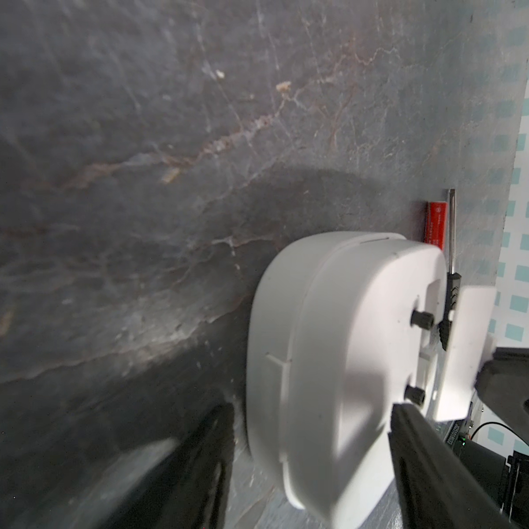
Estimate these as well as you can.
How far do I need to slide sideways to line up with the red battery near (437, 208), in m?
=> Right by 0.091 metres
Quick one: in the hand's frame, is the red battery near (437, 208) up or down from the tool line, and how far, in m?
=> Up by 0.023 metres
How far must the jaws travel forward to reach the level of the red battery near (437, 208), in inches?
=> 5.4 inches
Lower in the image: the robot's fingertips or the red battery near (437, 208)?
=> The robot's fingertips
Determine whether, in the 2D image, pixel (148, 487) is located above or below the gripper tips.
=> Below
